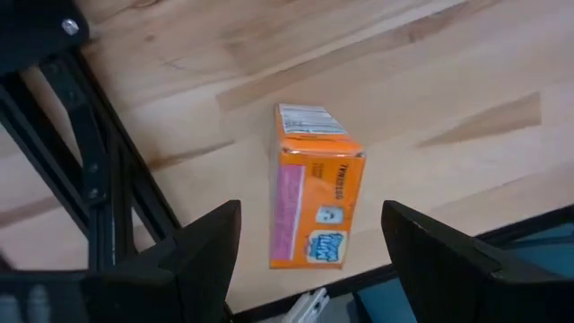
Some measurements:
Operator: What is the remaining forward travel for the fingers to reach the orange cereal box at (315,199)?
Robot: ~3.4 cm.
